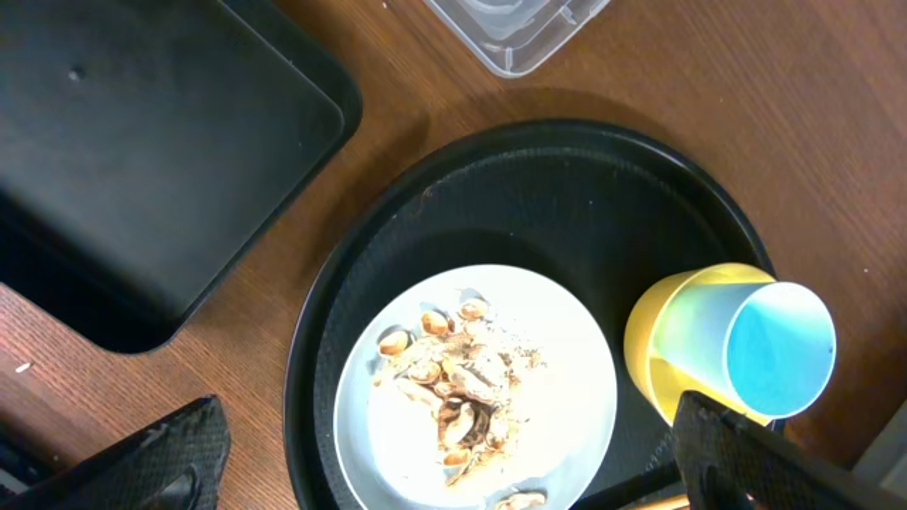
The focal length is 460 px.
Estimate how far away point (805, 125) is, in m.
0.368
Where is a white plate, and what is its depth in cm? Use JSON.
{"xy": [386, 437], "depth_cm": 29.6}
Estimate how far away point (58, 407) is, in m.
0.256
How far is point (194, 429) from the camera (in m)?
0.083
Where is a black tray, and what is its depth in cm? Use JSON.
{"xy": [180, 108], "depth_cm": 26.0}
